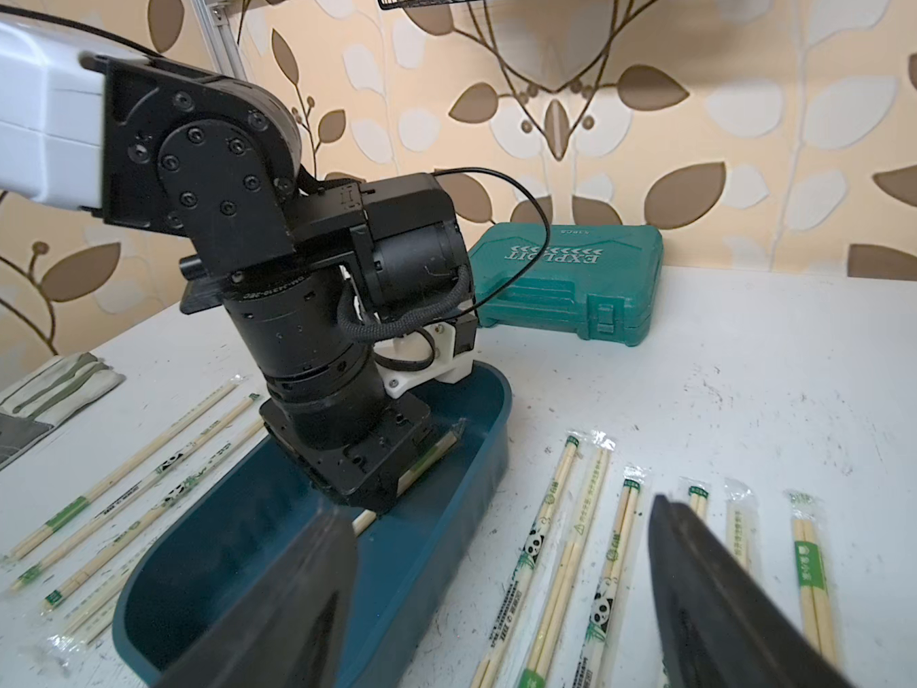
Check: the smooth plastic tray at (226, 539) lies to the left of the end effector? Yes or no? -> yes
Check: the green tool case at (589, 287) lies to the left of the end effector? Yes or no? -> no
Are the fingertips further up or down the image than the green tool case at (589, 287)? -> The fingertips are further down in the image.
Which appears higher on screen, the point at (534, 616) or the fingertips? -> The fingertips are higher in the picture.
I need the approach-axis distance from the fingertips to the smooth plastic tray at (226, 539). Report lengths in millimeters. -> The smooth plastic tray at (226, 539): 144 mm.
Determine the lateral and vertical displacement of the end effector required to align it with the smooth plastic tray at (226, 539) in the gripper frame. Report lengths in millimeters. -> Move the gripper 187 mm left and 204 mm down.
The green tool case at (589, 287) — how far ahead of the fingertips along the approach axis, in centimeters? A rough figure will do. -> Approximately 37 cm.
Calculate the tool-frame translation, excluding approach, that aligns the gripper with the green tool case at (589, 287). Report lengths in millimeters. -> The alignment correction needed for the green tool case at (589, 287) in gripper coordinates is 99 mm right and 136 mm down.
